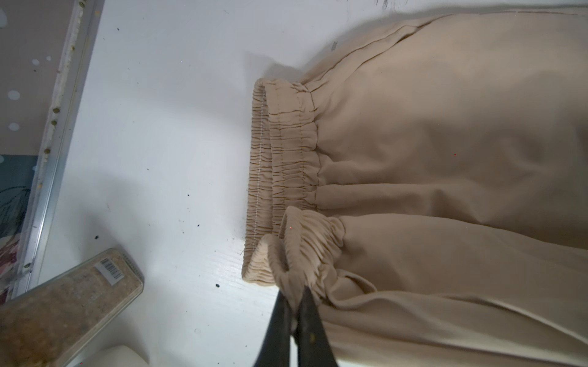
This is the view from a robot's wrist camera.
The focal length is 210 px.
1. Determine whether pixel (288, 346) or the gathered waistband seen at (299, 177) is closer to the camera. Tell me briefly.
Pixel (288, 346) is closer to the camera.
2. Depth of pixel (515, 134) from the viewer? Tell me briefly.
I'd say 201 mm.
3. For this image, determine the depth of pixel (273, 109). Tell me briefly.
Pixel (273, 109) sits about 177 mm away.
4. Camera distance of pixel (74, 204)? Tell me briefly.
192 mm from the camera.
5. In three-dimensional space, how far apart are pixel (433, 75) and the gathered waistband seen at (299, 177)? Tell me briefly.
Around 158 mm.
